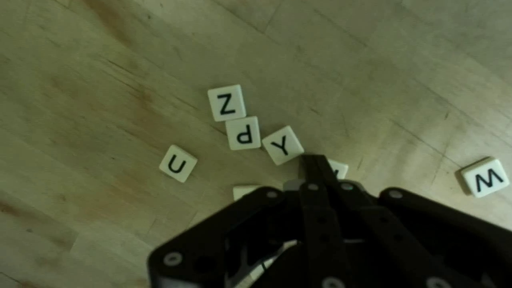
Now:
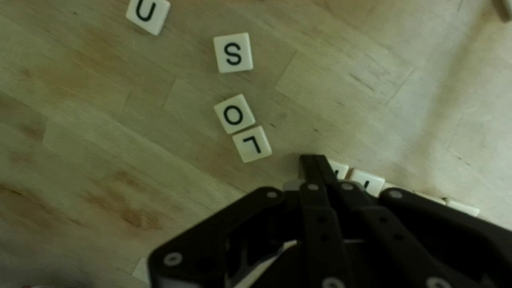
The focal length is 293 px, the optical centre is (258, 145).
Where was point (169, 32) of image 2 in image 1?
[195, 178]
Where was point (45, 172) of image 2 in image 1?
[69, 274]
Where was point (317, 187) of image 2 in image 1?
on the gripper
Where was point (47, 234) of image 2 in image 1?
out of view
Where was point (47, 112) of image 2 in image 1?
[77, 228]
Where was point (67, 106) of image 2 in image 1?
[96, 225]
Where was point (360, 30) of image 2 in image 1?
hidden
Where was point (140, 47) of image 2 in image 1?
[168, 187]
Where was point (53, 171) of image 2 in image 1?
[76, 274]
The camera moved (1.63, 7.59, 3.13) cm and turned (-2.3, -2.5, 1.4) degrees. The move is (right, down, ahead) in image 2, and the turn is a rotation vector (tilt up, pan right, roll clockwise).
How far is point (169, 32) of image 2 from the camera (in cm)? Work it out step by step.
Match in image 1: (195, 178)
Lens distortion: small
With the camera's turn undone = (195, 178) rotated by (2.3, 2.5, -1.4) degrees = (209, 167)
Shift in y = 167 - 32 = 135 px
Pixels from centre = 167 - 145 = 22 px
Depth = (focal length * move down - pixels from centre * move ahead) / shift = (293 * 7.59 - 22 * 3.13) / 135 = (2223.87 - 68.86) / 135 = 2155.01 / 135 = 16.0 cm
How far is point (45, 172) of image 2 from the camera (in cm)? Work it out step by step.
Match in image 1: (69, 274)
Lens distortion: small
With the camera's turn undone = (69, 274) rotated by (2.3, 2.5, -1.4) degrees = (92, 261)
Shift in y = 261 - 172 = 89 px
Pixels from centre = 261 - 145 = 116 px
Depth = (focal length * move down - pixels from centre * move ahead) / shift = (293 * 7.59 - 116 * 3.13) / 89 = (2223.87 - 363.08) / 89 = 1860.79 / 89 = 20.9 cm
